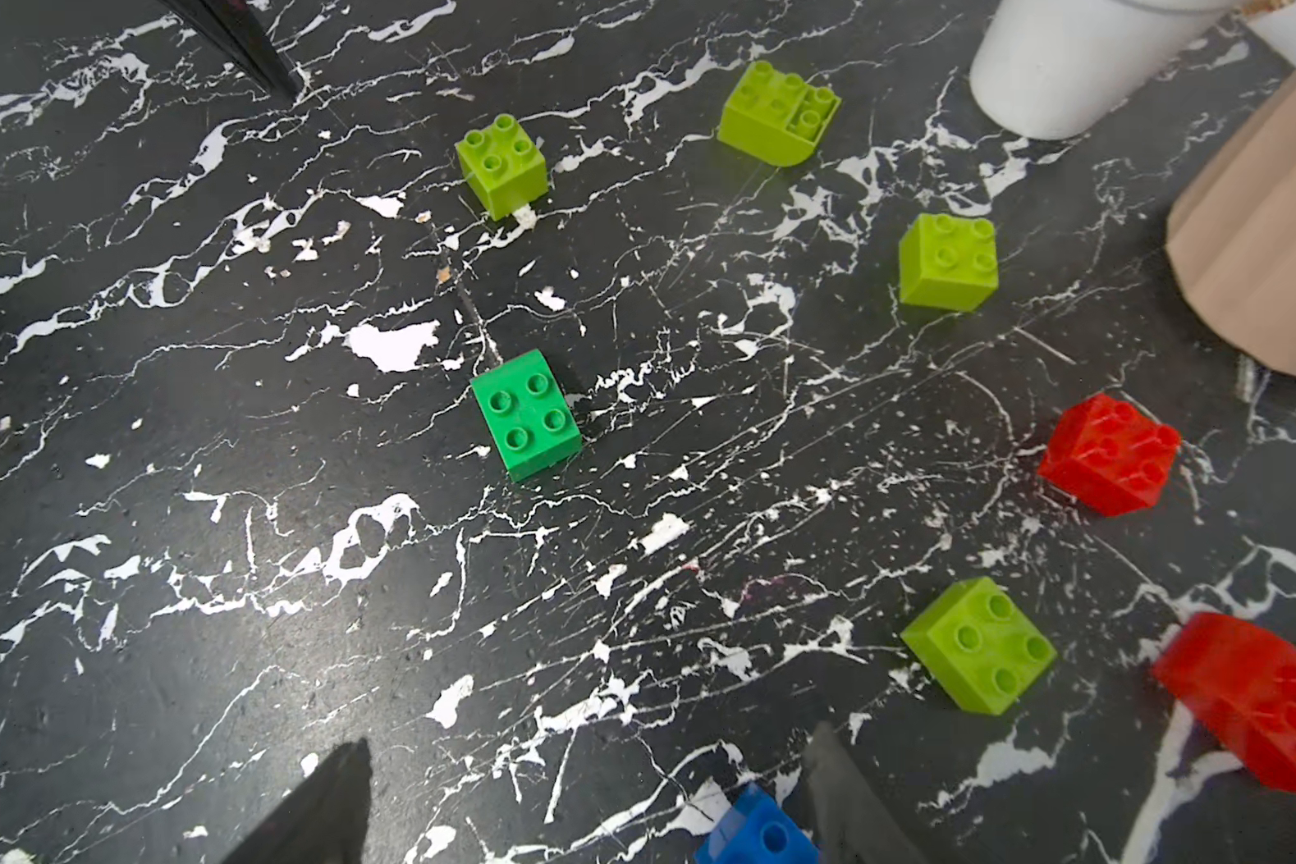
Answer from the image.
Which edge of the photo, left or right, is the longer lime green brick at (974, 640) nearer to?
right
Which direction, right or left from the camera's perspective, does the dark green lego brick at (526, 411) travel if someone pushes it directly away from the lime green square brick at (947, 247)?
left
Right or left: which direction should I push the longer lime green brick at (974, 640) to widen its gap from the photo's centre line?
right
